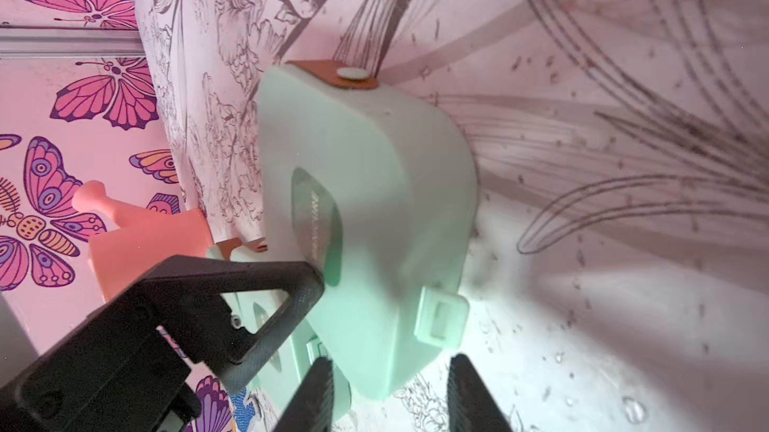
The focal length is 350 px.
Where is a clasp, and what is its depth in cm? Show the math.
Location: (439, 318)
Edge pixels: (434, 346), (447, 292)
Apparent size = sqrt((447 - 434)^2 + (346 - 292)^2) = 56 px
Real size: about 1.6 cm
Distance = focal length * real size / apparent size = 350 * 1.6 / 56 = 10.0 cm
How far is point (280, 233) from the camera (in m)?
0.172
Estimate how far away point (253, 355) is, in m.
0.160
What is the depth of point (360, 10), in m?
0.137
